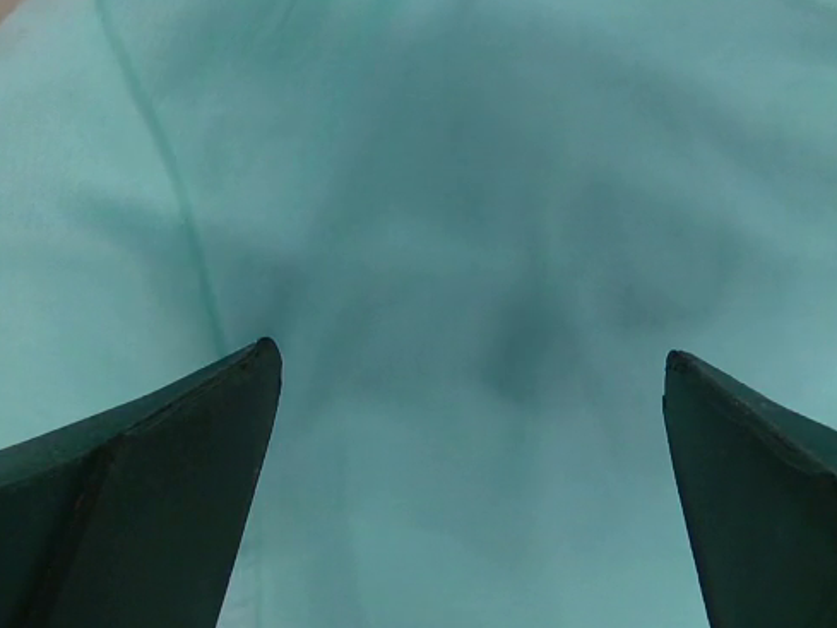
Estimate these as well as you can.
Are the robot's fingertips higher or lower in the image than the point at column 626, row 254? Lower
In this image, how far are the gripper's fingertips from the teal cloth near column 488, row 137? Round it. About 6 cm
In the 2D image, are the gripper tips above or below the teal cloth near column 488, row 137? Below
